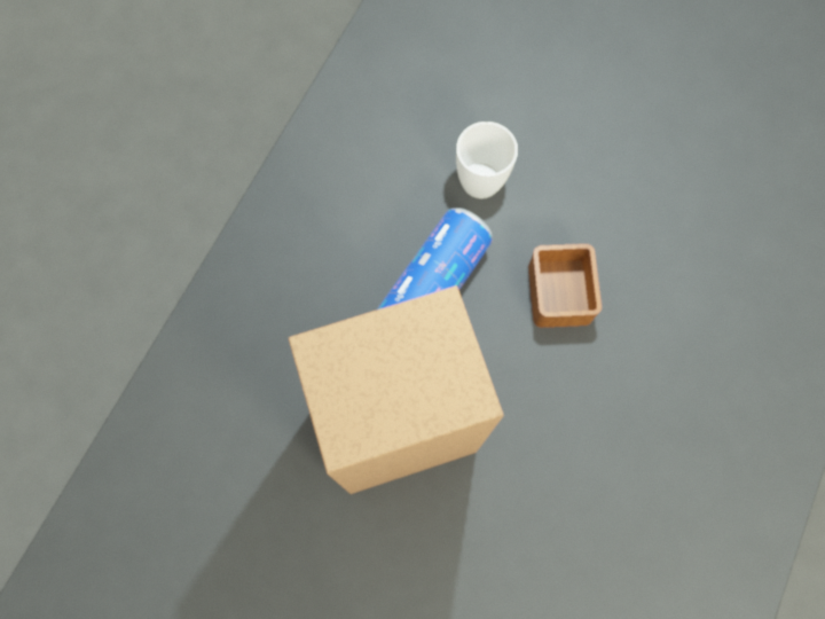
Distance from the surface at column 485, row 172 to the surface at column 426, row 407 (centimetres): 36
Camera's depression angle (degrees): 73
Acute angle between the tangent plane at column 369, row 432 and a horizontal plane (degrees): 0
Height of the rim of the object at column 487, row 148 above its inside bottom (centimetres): 7
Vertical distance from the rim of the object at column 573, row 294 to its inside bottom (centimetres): 3
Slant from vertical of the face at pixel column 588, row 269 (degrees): 4
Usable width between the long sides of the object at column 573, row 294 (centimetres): 5
